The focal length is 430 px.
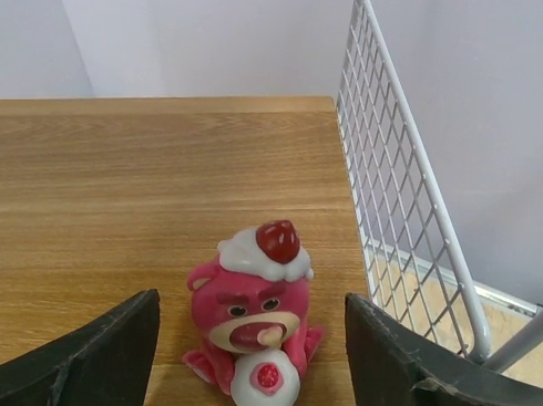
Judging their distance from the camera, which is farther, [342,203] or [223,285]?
[342,203]

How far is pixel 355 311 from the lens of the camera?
0.127 metres

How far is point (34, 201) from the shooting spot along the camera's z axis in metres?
0.212

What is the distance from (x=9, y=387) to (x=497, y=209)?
1.495 ft

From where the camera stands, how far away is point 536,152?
378mm

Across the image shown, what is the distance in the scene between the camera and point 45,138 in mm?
242

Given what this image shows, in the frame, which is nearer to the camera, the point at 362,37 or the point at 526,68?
the point at 362,37

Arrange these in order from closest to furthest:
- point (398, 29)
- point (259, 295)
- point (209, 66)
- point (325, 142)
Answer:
point (259, 295)
point (325, 142)
point (398, 29)
point (209, 66)

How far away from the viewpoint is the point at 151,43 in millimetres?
524

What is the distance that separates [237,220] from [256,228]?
8.0 centimetres

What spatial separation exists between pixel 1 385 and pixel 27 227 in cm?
14.8

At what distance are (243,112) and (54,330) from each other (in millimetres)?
154

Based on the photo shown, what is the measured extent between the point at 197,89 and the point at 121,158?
1.063 feet

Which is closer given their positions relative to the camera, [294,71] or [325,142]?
[325,142]

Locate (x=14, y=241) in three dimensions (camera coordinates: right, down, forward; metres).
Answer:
(-0.117, 0.018, 0.195)

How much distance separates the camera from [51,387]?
0.243 ft

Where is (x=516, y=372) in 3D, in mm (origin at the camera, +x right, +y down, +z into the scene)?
(242, 167, 410)

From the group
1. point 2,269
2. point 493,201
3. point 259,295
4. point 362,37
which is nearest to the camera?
point 259,295

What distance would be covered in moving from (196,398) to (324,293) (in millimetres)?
65

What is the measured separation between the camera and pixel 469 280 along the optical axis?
0.105 meters

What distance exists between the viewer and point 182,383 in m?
0.153

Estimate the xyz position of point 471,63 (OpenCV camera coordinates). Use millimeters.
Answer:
(163, -114, 356)

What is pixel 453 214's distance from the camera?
464 mm
